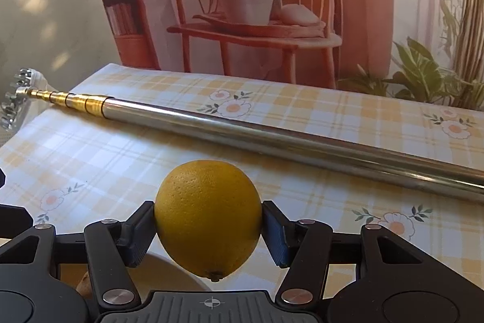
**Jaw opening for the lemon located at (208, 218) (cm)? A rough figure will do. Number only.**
5

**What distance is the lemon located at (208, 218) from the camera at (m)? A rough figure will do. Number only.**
0.12

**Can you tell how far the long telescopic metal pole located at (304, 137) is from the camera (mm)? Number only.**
259

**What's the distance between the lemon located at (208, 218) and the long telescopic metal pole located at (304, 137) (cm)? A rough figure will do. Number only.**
16

